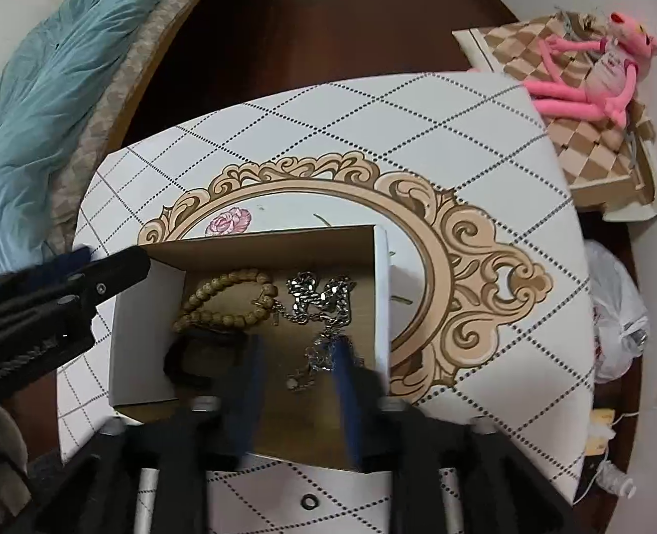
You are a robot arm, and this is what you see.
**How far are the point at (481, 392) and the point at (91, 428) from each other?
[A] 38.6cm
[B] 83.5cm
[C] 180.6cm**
[A] 38.6cm

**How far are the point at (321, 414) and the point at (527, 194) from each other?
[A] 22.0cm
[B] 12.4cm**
[A] 22.0cm

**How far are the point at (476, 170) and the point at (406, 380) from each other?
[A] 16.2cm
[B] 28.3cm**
[A] 16.2cm

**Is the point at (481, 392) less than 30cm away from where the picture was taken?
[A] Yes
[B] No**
[A] Yes

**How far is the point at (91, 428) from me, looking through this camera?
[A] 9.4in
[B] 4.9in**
[A] 9.4in

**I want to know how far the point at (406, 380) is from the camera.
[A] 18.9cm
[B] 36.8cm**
[A] 18.9cm

